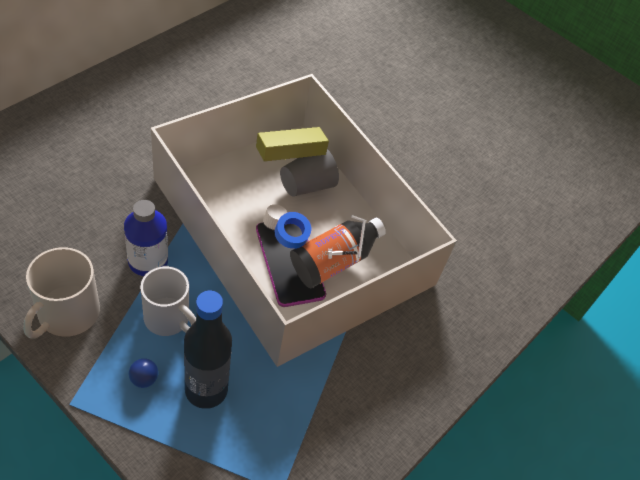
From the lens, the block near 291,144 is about 1.2 metres away.
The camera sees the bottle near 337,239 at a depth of 1.1 metres.
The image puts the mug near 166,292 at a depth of 1.1 metres.
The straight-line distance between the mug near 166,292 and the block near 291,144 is 0.3 metres.
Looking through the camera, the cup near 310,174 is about 1.2 metres away.
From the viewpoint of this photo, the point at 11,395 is 1.8 metres away.
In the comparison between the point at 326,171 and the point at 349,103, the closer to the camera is the point at 326,171.
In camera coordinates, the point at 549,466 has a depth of 1.8 metres.
